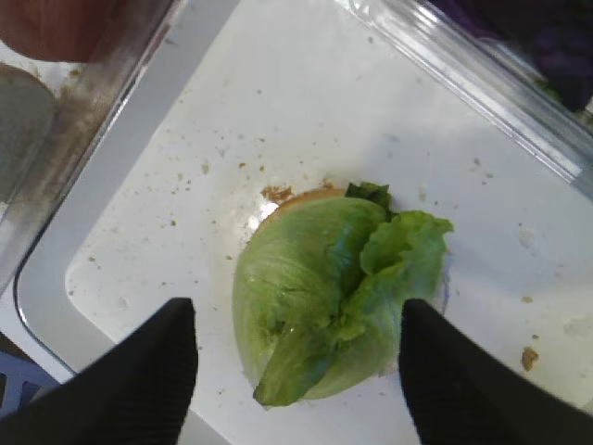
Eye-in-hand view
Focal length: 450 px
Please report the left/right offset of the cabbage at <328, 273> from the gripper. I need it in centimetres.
That's 1.2 centimetres to the right.
